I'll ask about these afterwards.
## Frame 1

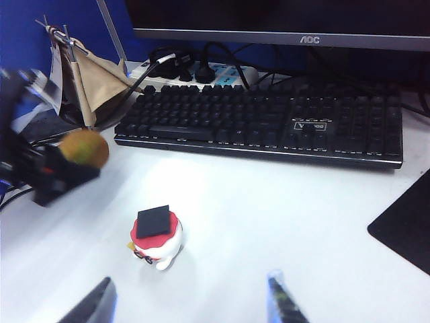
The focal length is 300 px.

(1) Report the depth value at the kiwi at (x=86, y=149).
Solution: The kiwi at (x=86, y=149) sits about 356 millimetres away.
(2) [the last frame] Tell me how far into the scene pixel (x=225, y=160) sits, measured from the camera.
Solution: Approximately 460 millimetres.
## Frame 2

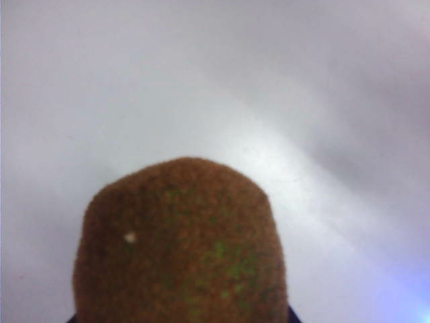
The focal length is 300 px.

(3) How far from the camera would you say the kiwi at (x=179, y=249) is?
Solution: Looks like 60 millimetres.
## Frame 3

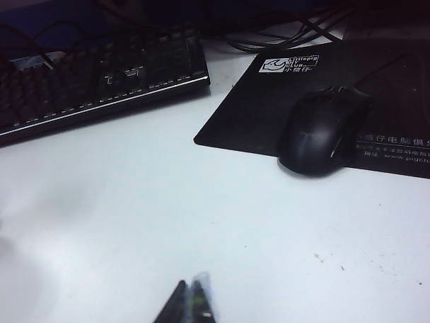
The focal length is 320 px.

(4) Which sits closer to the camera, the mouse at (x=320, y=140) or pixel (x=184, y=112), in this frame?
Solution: The mouse at (x=320, y=140) is closer.
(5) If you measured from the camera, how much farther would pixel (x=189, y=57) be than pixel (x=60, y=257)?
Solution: I'd say 139 millimetres.
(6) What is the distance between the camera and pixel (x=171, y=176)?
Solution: 315 millimetres.
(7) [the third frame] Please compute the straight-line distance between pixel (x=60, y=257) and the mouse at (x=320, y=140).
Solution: Somewhere around 234 millimetres.
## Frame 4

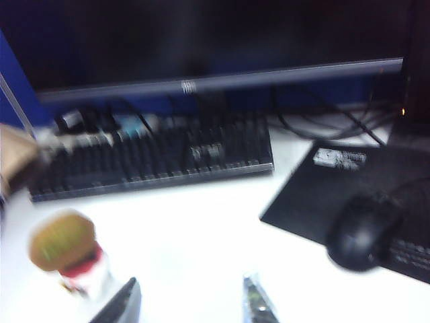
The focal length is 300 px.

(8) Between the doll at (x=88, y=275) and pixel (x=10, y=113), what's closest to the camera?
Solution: The doll at (x=88, y=275) is closer.
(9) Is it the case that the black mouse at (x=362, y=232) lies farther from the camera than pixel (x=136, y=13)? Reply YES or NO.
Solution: NO
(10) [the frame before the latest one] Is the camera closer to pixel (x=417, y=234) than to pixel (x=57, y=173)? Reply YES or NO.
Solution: YES
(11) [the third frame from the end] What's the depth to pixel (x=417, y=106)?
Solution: Pixel (x=417, y=106) sits about 205 millimetres away.
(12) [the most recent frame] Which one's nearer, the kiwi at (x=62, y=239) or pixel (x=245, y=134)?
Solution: That's the kiwi at (x=62, y=239).
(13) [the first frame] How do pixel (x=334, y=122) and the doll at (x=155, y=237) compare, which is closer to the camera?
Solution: Looks like the doll at (x=155, y=237).
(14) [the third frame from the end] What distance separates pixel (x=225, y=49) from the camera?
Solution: About 188 millimetres from the camera.
